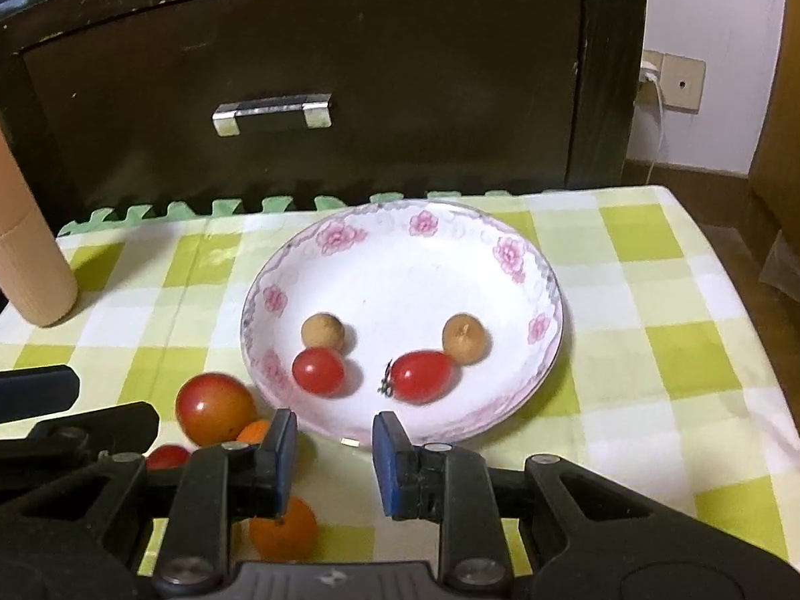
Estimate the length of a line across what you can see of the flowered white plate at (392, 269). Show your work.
Physical size ≈ 18.2 cm
Opposite edges: (240, 328), (562, 316)
Apparent size = √((562 - 240)² + (328 - 316)²) = 322 px
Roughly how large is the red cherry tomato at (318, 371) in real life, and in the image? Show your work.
Physical size ≈ 2.8 cm
Opposite edges: (291, 371), (344, 371)
Apparent size = 344 - 291 = 53 px
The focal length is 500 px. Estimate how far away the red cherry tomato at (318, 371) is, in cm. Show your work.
Depth = focal length · physical size / apparent size = 500 · 2.8 / 53 = 26.4 cm
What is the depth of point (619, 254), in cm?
31.2
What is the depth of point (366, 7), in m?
0.29
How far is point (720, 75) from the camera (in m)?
0.57
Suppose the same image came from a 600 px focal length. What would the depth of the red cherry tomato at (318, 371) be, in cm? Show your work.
Depth = focal length · physical size / apparent size = 600 · 2.8 / 53 = 31.7 cm
